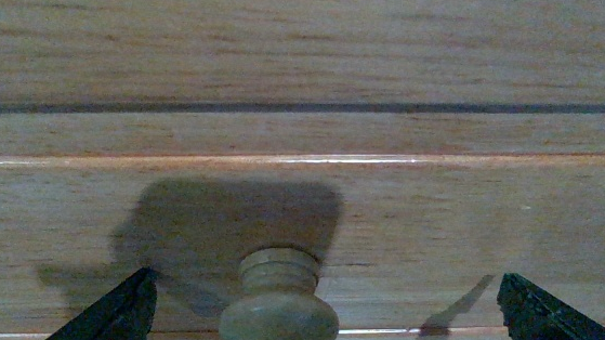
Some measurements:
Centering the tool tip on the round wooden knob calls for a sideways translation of 1.0cm left.
